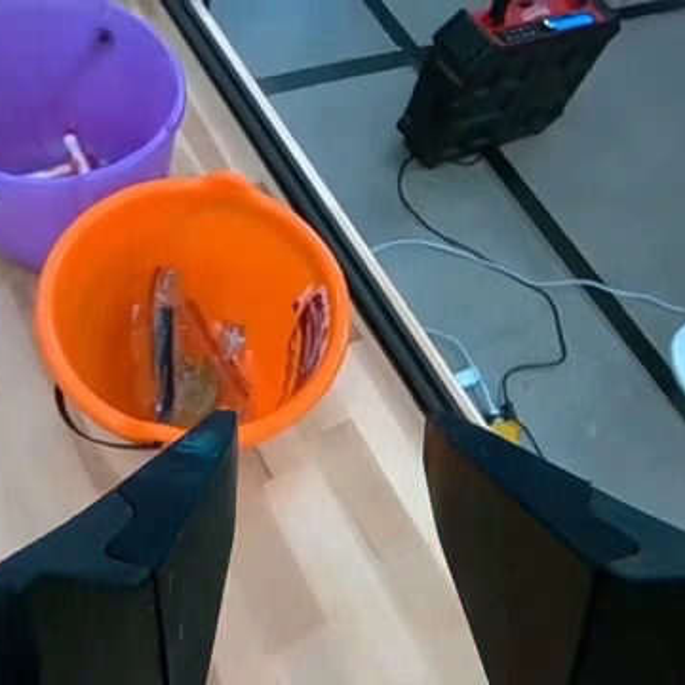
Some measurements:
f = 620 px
Q: my fingertips and the orange bucket seen at column 200, row 227: how far apart?
a: 11.9 inches
b: 24.5 inches
A: a
